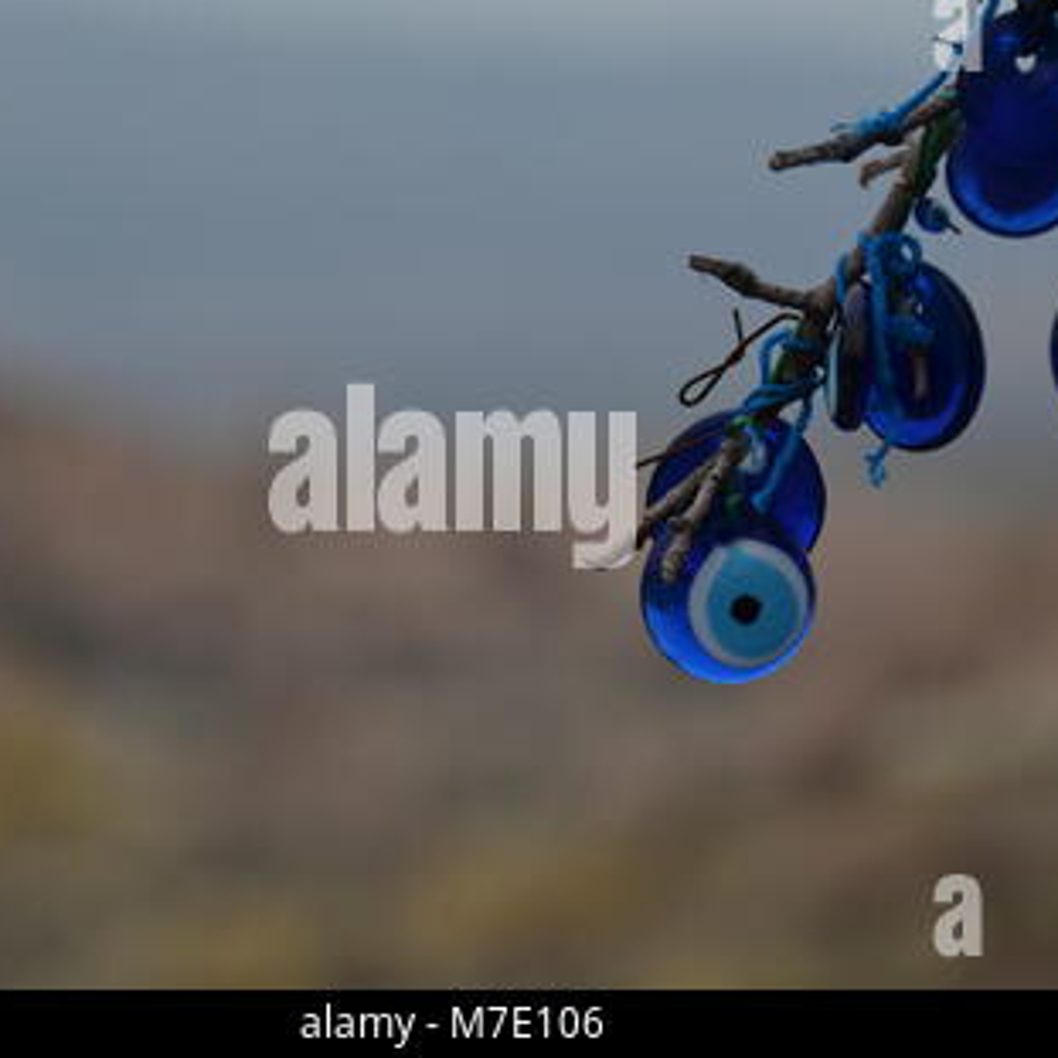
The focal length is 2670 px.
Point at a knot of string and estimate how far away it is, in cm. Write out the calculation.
Pixel: (889, 318)
Edge pixels: (882, 484), (889, 233)
Size in pixels = sqrt((889 - 882)**2 + (484 - 233)**2) = 251 px
Actual size ~ 7.3 cm
Depth = focal length * actual size / size in pixels = 2670 * 7.3 / 251 = 77.7 cm
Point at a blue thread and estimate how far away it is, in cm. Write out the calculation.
Pixel: (773, 403)
Edge pixels: (763, 511), (790, 331)
Size in pixels = sqrt((790 - 763)**2 + (511 - 331)**2) = 182 px
Actual size ~ 5.3 cm
Depth = focal length * actual size / size in pixels = 2670 * 5.3 / 182 = 77.8 cm
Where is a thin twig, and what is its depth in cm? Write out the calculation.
Pixel: (865, 141)
Edge pixels: (773, 168), (954, 107)
Size in pixels = sqrt((954 - 773)**2 + (168 - 107)**2) = 191 px
Actual size ~ 5.4 cm
Depth = focal length * actual size / size in pixels = 2670 * 5.4 / 191 = 75.5 cm
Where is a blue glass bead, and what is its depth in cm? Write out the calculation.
Pixel: (940, 372)
Edge pixels: (913, 447), (954, 284)
Size in pixels = sqrt((954 - 913)**2 + (447 - 284)**2) = 168 px
Actual size ~ 4.9 cm
Depth = focal length * actual size / size in pixels = 2670 * 4.9 / 168 = 77.9 cm
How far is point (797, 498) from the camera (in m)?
0.780
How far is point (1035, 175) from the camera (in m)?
0.765
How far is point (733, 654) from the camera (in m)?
0.775
